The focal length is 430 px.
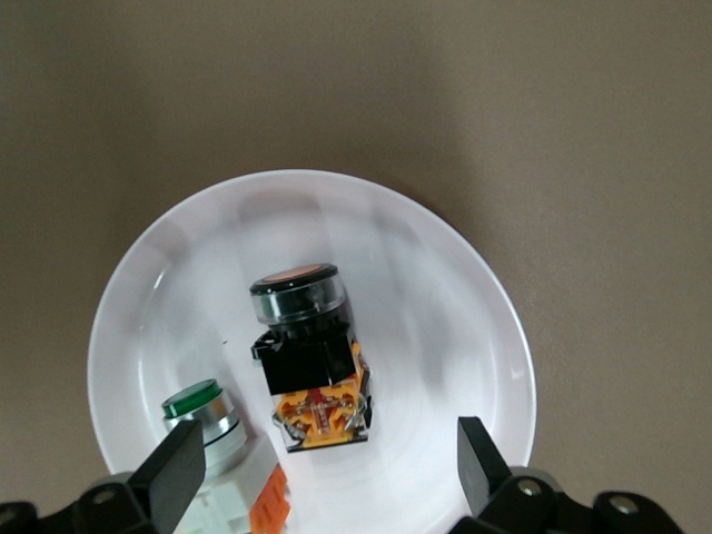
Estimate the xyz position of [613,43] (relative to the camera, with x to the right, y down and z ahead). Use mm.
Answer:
(94, -83, 158)

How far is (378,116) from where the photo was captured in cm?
17.2

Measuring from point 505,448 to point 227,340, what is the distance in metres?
0.125

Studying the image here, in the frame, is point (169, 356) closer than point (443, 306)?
No

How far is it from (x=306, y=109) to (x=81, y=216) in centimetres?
11.4

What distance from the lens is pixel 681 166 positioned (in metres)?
0.160

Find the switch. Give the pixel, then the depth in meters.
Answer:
[308, 358], 0.160 meters

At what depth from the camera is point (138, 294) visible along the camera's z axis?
18.4cm

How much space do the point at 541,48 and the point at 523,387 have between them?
129mm

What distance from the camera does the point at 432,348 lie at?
17.7 centimetres

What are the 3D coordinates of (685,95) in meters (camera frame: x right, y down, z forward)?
(0.120, -0.064, 0.157)

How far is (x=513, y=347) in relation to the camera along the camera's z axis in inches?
6.45

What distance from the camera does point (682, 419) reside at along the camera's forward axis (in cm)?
17.1

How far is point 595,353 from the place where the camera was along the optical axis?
0.565 ft

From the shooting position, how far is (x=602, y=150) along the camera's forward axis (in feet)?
0.533

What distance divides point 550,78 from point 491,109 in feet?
0.079

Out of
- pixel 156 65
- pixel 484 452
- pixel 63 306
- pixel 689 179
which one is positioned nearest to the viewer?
pixel 484 452

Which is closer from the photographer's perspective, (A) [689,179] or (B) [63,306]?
(A) [689,179]

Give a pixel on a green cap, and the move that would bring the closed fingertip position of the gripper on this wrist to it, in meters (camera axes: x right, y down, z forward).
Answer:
(194, 396), offset (-0.055, -0.009, 0.007)
